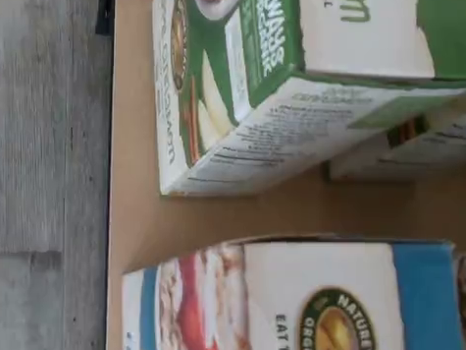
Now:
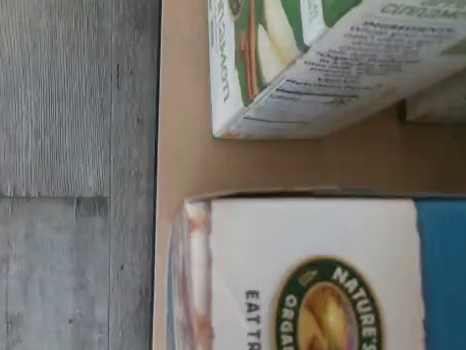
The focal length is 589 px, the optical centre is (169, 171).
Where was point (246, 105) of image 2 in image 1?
[190, 167]
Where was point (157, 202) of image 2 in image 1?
[109, 255]
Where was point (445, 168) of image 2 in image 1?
[365, 221]
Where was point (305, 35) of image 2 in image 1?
[236, 113]
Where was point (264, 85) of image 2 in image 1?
[204, 151]
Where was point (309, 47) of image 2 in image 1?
[239, 123]
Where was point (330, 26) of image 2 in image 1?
[254, 107]
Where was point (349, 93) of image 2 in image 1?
[276, 158]
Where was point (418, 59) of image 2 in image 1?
[327, 133]
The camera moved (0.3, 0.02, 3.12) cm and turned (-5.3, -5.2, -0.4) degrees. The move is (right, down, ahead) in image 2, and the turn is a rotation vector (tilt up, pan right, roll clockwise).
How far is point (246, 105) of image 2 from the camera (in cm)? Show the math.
Match in image 1: (190, 167)
Lens distortion: small
Without the rotation = (190, 167) rotated by (5.3, 5.2, 0.4) degrees = (244, 112)
Parallax in y = 112 - 105 = 7 px, too small to triangulate
Estimated depth ≈ 25.1 cm
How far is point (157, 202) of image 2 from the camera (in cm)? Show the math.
Match in image 1: (109, 255)
Lens distortion: small
Without the rotation = (109, 255) rotated by (5.3, 5.2, 0.4) degrees = (163, 199)
Parallax in x = 163 - 157 = 6 px, too small to triangulate
Estimated depth ≈ 32.5 cm
